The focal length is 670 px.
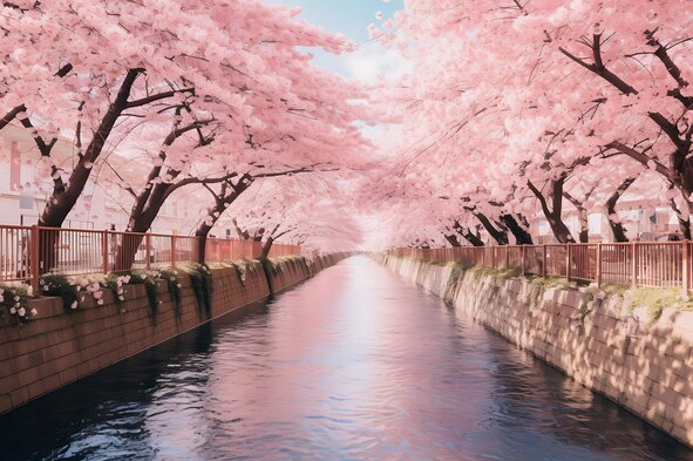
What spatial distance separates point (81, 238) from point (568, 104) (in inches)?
414

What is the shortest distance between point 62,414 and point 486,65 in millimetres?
9969

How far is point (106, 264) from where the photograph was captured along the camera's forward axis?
1553 centimetres

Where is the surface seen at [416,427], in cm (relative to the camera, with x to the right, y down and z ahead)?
(100, 279, 944)

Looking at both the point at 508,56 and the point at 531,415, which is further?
the point at 508,56

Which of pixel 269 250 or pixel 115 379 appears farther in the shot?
pixel 269 250

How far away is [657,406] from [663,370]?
534mm

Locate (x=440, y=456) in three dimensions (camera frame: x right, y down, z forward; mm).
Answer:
(1134, 2735, 8066)

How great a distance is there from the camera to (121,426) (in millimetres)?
9476

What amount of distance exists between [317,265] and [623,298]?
6873cm

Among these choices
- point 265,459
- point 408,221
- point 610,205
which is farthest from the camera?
point 408,221

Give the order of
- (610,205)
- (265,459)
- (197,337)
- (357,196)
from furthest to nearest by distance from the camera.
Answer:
(357,196)
(610,205)
(197,337)
(265,459)

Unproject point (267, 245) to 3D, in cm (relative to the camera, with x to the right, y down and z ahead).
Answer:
(-512, 99, 4346)

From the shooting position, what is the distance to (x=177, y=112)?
18.3 metres

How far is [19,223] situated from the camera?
123 ft

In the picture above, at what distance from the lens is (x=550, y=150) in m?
17.3

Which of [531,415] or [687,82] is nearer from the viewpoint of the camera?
[531,415]

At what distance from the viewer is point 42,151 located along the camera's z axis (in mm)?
14845

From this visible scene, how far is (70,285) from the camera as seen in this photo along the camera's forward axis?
12.3 m

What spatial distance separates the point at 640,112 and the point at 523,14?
2659 millimetres

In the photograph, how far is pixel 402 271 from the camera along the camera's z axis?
2889 inches

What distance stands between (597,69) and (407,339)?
10.1m

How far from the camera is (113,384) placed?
12308mm
